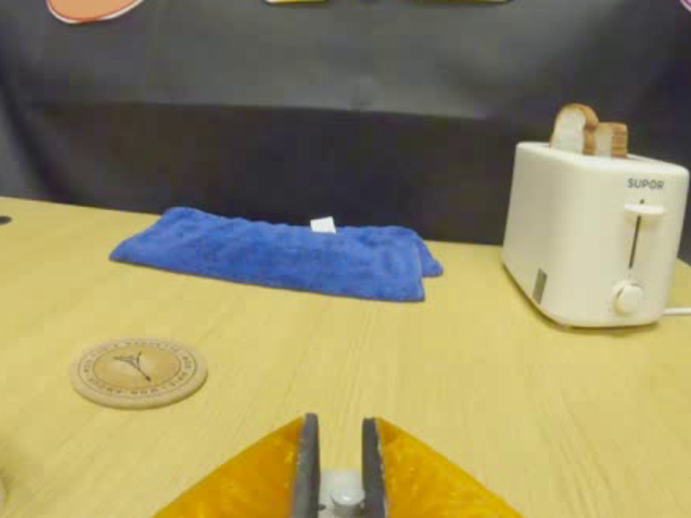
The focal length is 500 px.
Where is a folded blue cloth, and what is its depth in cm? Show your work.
Location: (280, 253)
Edge pixels: (125, 240), (441, 268)
Apparent size = √((441 - 125)² + (268 - 240)²) = 317 px
Physical size ≈ 35.6 cm
Distance = focal length × physical size / apparent size = 500 × 35.6 / 317 = 56.2 cm
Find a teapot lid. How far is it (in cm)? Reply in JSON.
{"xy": [341, 496], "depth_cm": 9.6}
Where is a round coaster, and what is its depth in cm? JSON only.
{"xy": [138, 371], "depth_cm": 28.0}
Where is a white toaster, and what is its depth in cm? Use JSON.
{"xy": [595, 234], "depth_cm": 36.7}
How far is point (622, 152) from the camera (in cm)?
42.5
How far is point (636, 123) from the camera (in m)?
0.53
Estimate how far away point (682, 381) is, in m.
0.28
